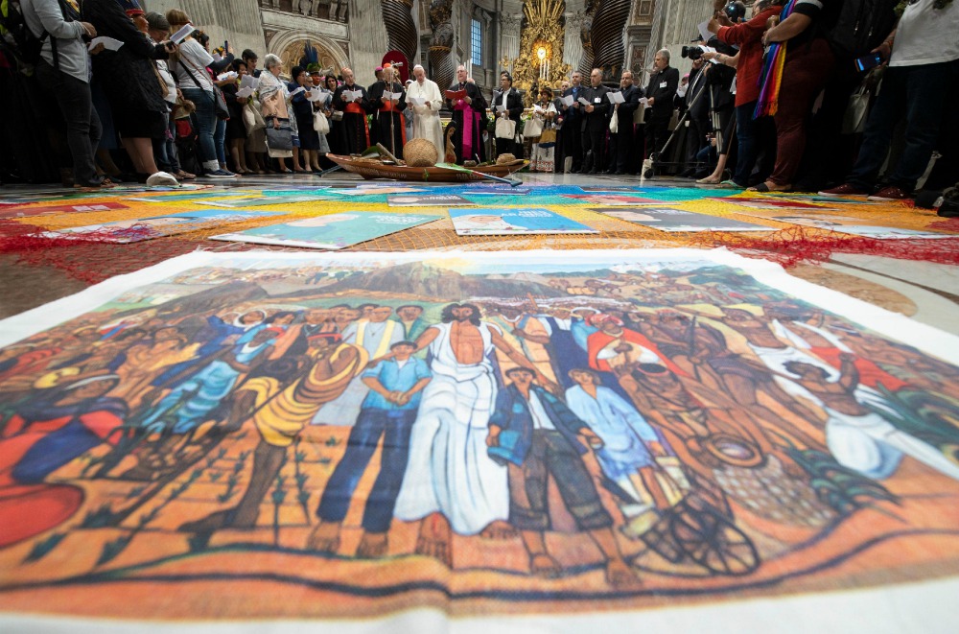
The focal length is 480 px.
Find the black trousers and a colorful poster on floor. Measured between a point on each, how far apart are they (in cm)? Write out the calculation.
Black trousers: at (74, 118), depth ~ 352.5 cm
Colorful poster on floor: at (156, 224), depth ~ 205.7 cm
Gap across the image ~ 190.6 cm
Depth gap = 352.5 - 205.7 = 146.8 cm
Distance = sqrt(gap across the image**2 + depth gap**2) = sqrt(190.6**2 + 146.8**2) = 240.6 cm
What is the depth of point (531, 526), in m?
0.801
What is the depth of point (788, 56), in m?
3.771
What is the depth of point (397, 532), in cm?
79.2
